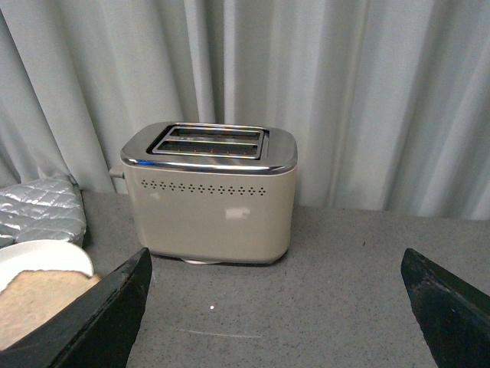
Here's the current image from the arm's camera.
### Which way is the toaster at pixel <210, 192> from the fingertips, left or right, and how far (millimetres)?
That's 55 millimetres left.

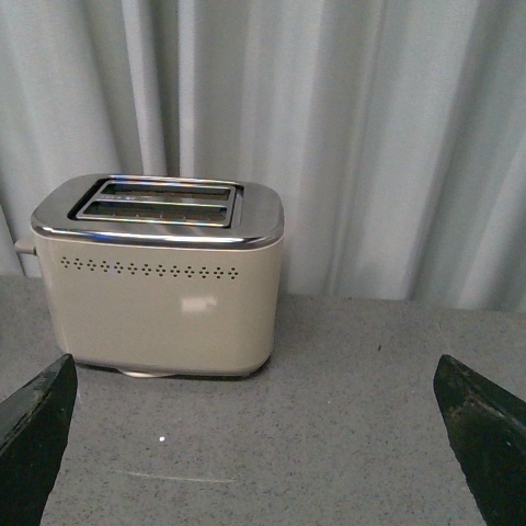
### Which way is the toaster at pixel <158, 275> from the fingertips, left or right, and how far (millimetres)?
That's 58 millimetres left.

